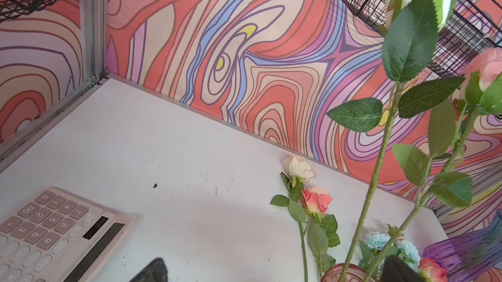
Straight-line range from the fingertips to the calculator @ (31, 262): 34 cm.
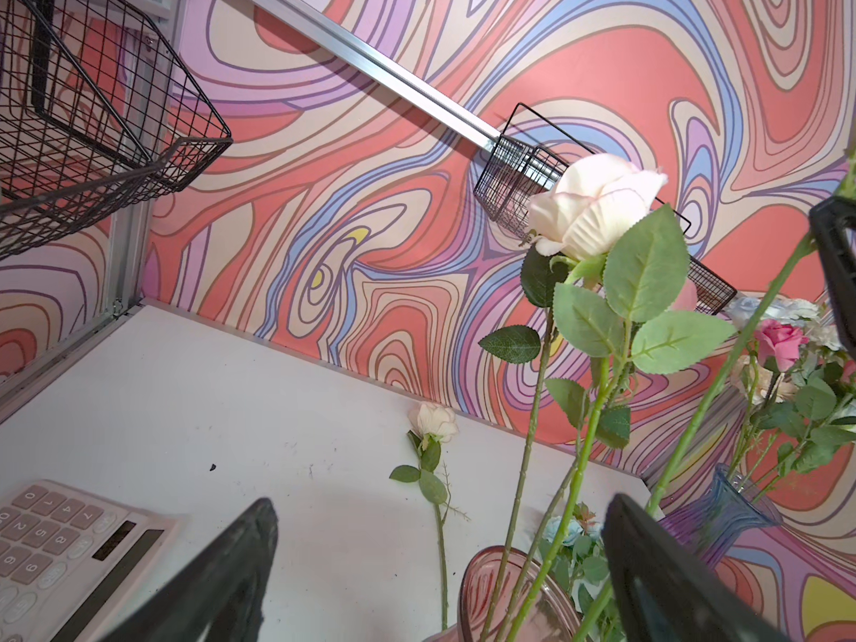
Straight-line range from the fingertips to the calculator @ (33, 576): 39 cm.
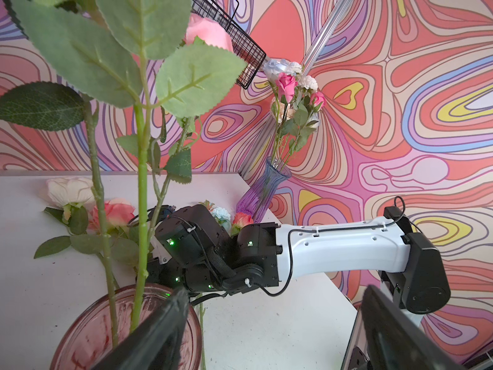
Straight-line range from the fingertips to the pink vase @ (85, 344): 17 cm.
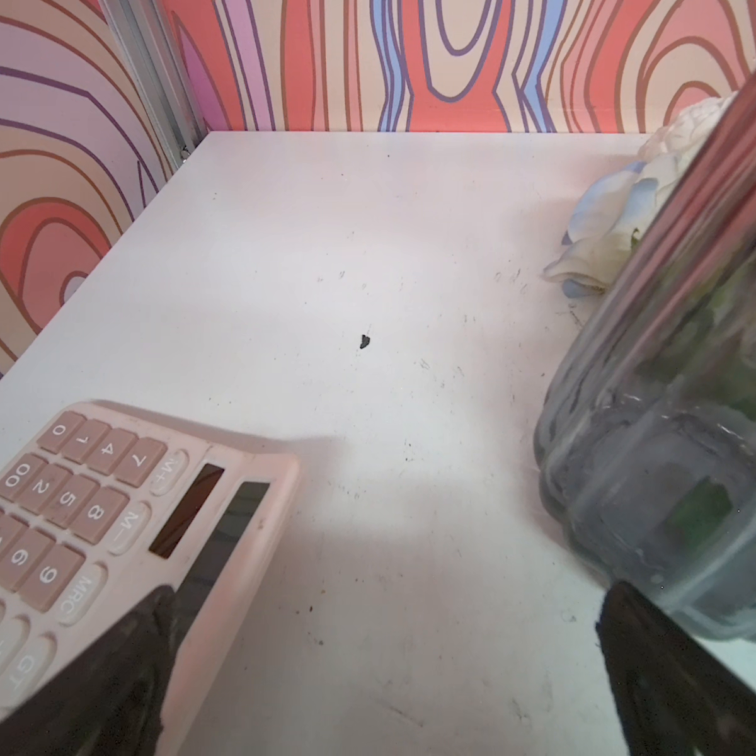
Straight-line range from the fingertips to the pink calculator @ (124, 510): 11 cm.
